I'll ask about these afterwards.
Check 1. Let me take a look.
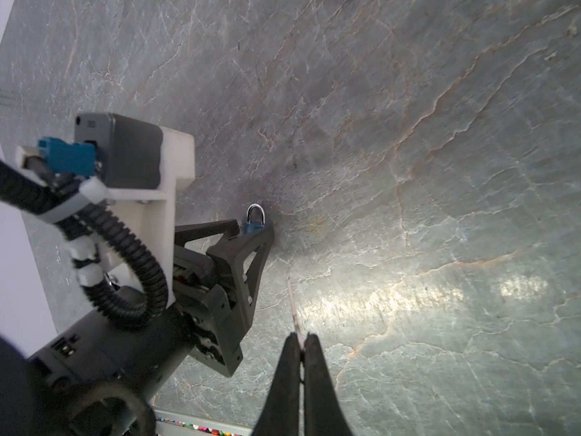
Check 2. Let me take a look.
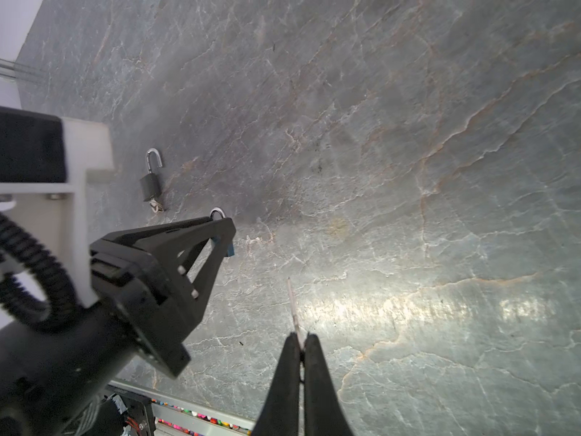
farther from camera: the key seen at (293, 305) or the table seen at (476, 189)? key
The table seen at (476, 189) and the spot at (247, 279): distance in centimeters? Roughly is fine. 22
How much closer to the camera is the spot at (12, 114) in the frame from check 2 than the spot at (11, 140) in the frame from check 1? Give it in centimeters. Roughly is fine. 46
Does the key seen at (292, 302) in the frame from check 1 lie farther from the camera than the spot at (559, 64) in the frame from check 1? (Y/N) Y.
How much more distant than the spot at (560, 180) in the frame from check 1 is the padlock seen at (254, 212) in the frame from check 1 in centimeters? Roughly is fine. 11
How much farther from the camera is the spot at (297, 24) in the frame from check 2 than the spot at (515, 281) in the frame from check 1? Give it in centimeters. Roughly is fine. 6
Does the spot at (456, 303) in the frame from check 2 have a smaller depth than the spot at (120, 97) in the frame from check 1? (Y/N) Y.
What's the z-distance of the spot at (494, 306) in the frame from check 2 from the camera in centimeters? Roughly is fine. 16
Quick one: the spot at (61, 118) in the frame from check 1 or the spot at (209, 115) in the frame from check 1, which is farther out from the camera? spot at (61, 118) in the frame from check 1
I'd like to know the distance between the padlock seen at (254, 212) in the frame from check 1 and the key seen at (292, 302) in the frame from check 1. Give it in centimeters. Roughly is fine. 9
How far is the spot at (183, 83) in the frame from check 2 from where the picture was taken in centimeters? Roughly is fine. 29
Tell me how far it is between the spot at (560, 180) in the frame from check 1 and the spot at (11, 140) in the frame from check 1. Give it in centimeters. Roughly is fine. 90
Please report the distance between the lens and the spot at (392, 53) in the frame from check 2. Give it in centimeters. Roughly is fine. 17
